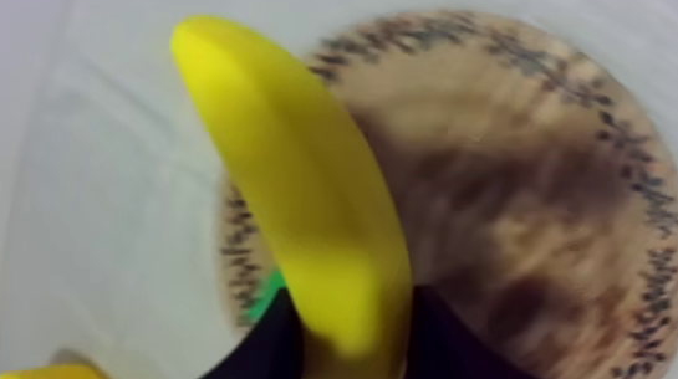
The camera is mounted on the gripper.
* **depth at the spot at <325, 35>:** 13 inches.
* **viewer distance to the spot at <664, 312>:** 10 inches.
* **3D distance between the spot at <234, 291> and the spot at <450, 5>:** 10 inches.
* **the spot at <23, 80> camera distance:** 17 inches.
